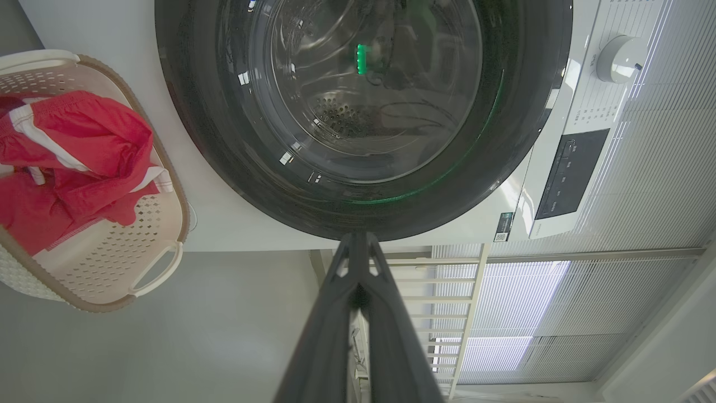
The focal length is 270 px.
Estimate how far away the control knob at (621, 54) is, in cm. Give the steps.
Physical span ≈ 5.6 cm
Endpoints: (616, 83), (625, 35)
Apparent span = √((625 - 616)² + (83 - 35)²) = 49 px
Depth = focal length × physical span / apparent span = 270 × 5.6 / 49 = 30.9 cm
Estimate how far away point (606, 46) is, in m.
0.318
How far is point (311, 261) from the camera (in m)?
1.691
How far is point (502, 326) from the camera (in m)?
2.132
